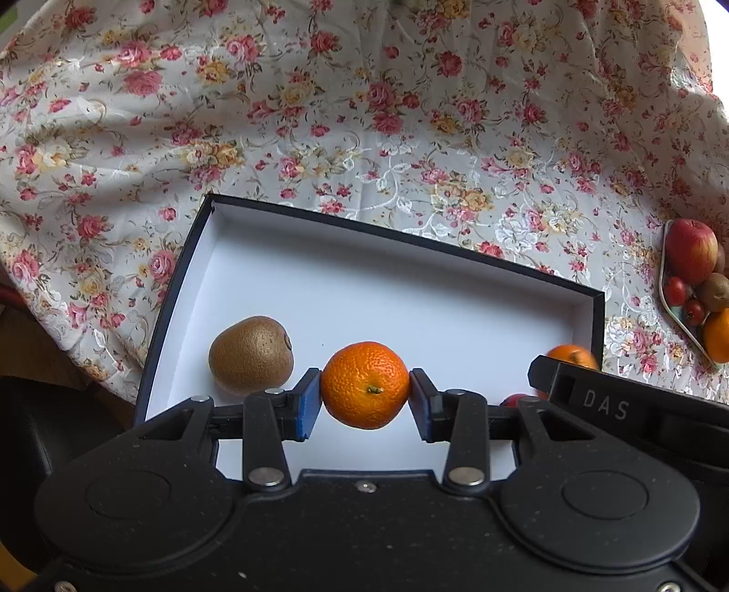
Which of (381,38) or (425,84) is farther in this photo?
(425,84)

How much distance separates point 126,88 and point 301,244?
194 mm

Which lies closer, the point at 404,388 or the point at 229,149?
the point at 404,388

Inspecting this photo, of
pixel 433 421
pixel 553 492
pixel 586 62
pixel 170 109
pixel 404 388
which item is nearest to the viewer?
pixel 553 492

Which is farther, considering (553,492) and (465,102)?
(465,102)

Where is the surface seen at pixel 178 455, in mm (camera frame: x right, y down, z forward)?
(-42, 35, 60)

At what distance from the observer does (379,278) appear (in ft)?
0.85

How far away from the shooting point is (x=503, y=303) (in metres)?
0.26

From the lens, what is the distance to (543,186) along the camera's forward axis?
0.31 metres

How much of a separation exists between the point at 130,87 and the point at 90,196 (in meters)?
0.09

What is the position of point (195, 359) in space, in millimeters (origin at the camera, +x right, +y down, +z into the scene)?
(-133, 48, 234)

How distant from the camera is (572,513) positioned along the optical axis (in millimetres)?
43

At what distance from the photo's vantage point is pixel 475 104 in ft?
0.95

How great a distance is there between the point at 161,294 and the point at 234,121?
165 mm

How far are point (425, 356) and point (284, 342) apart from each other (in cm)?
10.2

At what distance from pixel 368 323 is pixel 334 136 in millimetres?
185

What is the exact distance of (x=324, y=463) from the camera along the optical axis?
22.0 cm

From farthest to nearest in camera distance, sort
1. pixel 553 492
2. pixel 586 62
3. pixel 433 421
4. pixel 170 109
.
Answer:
pixel 586 62
pixel 170 109
pixel 433 421
pixel 553 492

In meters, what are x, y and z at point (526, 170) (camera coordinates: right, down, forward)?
(0.168, -0.135, 0.316)

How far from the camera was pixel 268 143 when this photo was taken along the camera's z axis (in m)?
0.29

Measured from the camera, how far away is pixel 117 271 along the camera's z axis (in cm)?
23.7

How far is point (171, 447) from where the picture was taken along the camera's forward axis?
0.06 meters

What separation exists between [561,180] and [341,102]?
246 mm
